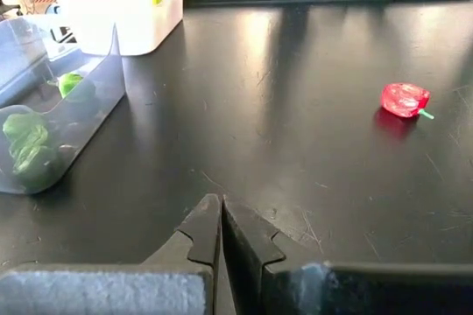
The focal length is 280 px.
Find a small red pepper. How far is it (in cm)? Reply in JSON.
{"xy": [405, 97], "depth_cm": 24.9}
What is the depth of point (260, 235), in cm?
7.1
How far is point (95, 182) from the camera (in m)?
0.229
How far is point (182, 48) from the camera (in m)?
0.414
